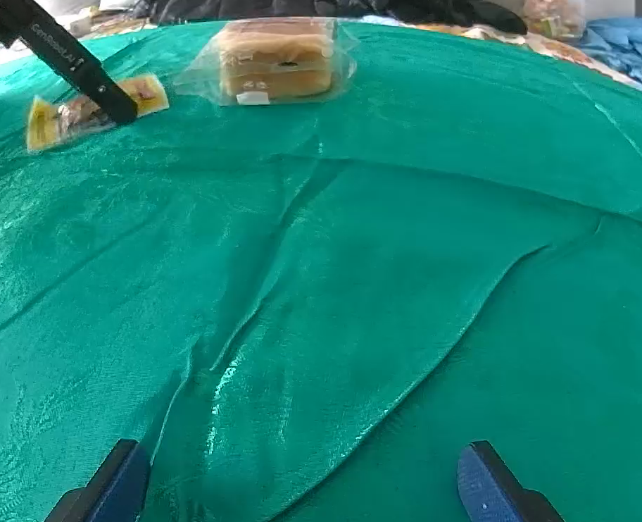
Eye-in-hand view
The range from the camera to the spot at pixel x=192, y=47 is 15.6 in.
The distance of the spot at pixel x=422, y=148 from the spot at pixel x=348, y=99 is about 3.0 in.
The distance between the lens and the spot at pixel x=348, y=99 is 11.1 in.
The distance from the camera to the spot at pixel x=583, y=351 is 5.5 in.
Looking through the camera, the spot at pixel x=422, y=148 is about 9.2 in away.
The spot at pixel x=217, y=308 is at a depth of 5.9 in.
